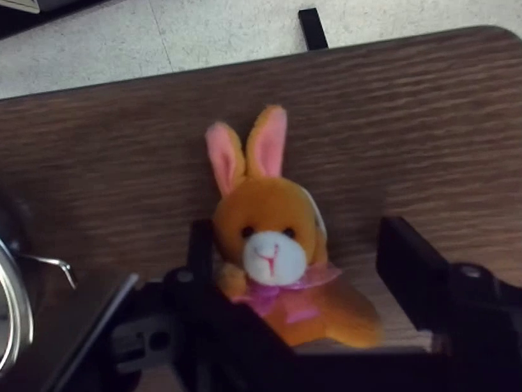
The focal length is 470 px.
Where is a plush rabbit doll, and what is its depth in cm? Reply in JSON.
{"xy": [280, 277], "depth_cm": 14.4}
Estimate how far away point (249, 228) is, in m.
0.152
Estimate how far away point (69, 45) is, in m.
0.846
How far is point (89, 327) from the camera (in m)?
0.098
